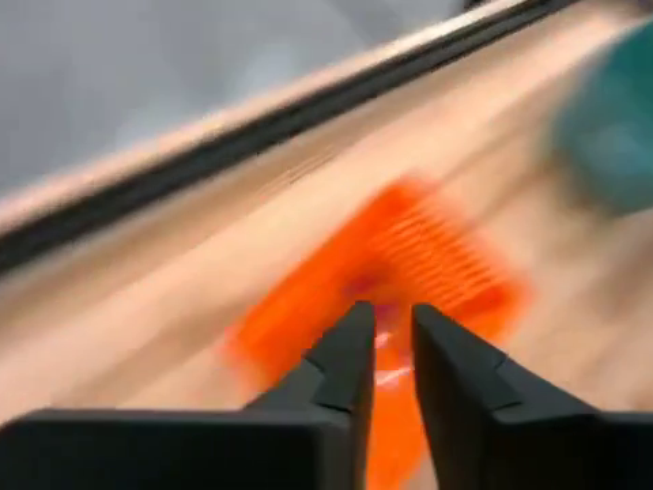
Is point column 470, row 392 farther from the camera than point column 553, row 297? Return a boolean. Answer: false
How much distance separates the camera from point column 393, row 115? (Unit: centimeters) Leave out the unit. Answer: 38.3
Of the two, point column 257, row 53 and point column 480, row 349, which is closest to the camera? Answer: point column 480, row 349
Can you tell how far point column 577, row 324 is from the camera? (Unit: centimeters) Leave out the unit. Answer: 34.7
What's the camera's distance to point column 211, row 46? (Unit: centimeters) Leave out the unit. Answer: 144.6
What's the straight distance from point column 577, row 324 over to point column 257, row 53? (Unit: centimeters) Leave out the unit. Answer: 140.0
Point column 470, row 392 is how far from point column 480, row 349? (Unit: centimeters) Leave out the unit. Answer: 1.4
